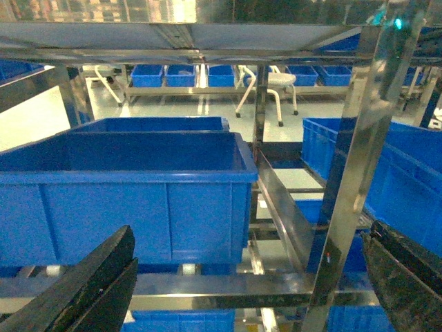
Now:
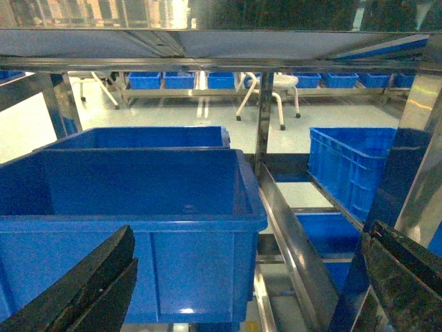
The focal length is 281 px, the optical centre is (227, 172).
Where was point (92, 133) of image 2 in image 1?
[103, 122]
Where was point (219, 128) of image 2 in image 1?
[219, 118]
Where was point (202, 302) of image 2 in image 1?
[206, 244]
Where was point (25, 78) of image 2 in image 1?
[45, 72]
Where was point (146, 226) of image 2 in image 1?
[160, 178]
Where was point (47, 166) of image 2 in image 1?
[69, 146]
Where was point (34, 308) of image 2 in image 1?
on the gripper
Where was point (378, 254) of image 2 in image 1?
on the gripper
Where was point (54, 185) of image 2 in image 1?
[75, 163]
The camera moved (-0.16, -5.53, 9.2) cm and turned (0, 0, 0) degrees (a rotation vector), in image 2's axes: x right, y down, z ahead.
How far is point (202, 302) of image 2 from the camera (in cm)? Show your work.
Same point in image 1: (206, 244)
Lens distortion: small
Without the rotation = (206, 244) rotated by (0, 0, 0) degrees = (206, 244)
Parallax in y = 244 - 302 = -58 px
Pixels from centre = 244 - 172 = 72 px
Depth = (focal length × move down - pixels from centre × move ahead) / parallax = (281 × (-5.53) - 72 × 9.2) / (-58) = (-1553.93 - 662.4) / (-58) = -2216.33 / (-58) = 38.2 cm
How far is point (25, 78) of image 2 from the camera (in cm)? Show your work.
Same point in image 1: (45, 72)
Lens distortion: small
Without the rotation = (45, 72) rotated by (0, 0, 0) degrees = (45, 72)
Parallax in x = 45 - 25 = 20 px
Pixels from centre = 45 - 227 = -182 px
Depth = (focal length × move right - pixels from centre × move ahead) / parallax = (281 × (-0.16) - (-182) × 9.2) / 20 = (-44.96 - (-1674.4)) / 20 = 1629.44 / 20 = 81.5 cm
